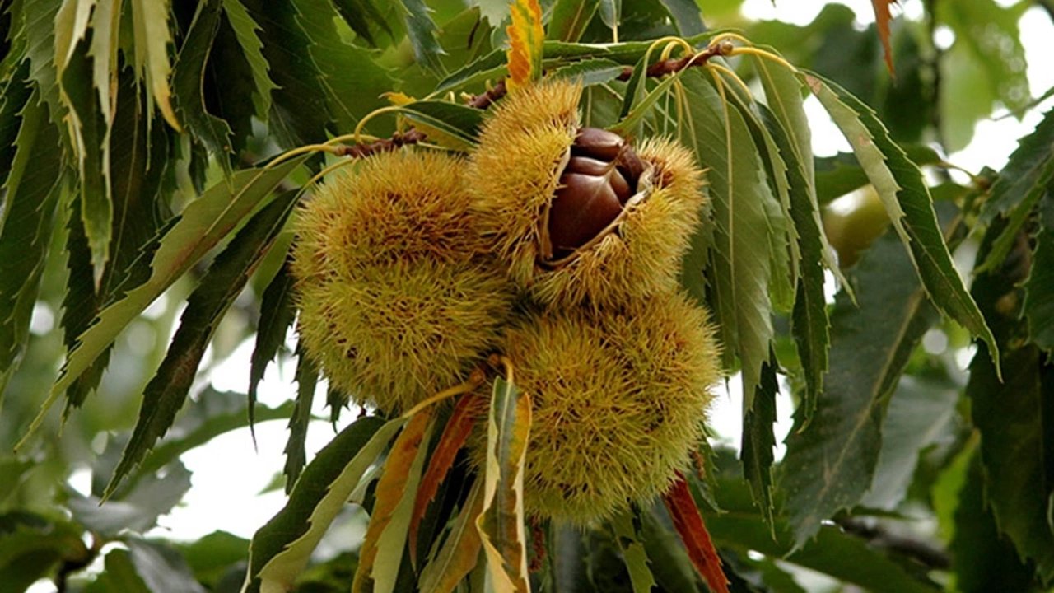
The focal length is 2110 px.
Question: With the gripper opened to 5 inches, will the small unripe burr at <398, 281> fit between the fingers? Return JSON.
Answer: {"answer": true}

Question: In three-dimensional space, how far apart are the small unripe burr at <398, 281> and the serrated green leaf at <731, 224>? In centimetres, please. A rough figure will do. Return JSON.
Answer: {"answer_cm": 11}

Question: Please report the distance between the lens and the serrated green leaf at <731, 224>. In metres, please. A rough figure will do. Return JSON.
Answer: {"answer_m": 0.58}

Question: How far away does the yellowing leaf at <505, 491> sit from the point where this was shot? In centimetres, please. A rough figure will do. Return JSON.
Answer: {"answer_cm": 48}

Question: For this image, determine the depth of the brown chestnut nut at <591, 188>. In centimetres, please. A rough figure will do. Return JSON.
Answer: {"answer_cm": 52}

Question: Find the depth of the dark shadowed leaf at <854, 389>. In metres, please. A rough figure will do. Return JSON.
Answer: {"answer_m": 0.75}

